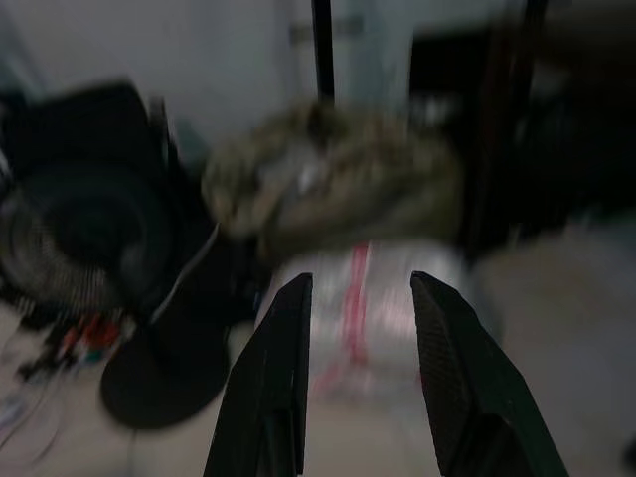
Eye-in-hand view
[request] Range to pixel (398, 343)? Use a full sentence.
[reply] Seen from the camera, pixel (398, 343) lies at a depth of 80.3 centimeters.
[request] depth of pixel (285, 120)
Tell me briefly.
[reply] Pixel (285, 120) is at a depth of 112.2 centimeters.
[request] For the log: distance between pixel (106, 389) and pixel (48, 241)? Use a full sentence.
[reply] In the real scene, pixel (106, 389) and pixel (48, 241) are separated by 43.1 centimeters, point to point.
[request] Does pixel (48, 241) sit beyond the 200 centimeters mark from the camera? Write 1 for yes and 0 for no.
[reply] 0
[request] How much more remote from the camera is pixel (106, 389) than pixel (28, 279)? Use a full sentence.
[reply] The distance from the camera to pixel (106, 389) minus the distance to pixel (28, 279) comes out to 23.5 centimeters.
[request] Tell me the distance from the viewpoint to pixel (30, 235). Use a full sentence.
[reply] The distance between the camera and pixel (30, 235) comes out to 76.4 centimeters.
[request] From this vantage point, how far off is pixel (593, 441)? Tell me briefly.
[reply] The range from the camera to pixel (593, 441) is 83.6 centimeters.
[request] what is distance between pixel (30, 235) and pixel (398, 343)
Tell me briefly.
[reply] The estimated distance from pixel (398, 343) to pixel (30, 235) is 73.7 centimeters.
